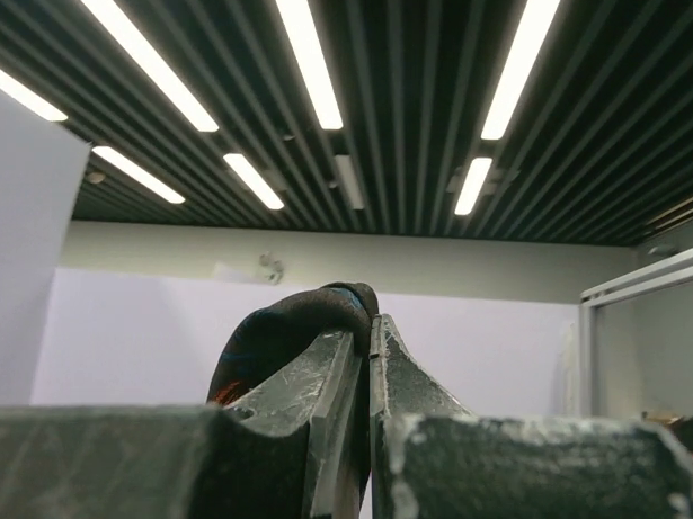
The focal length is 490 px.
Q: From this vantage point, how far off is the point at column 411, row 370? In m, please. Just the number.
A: 0.09
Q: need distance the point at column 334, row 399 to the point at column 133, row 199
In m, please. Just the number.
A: 4.24
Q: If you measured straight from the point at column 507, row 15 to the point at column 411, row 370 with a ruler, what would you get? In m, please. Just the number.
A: 2.02
